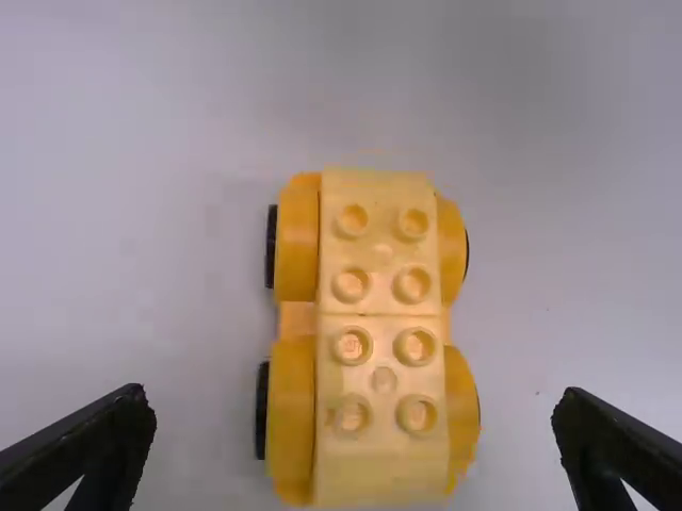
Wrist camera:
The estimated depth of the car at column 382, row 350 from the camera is 10.1 cm.
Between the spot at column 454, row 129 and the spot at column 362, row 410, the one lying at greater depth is the spot at column 454, row 129.
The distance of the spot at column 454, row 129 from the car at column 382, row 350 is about 10.6 cm.
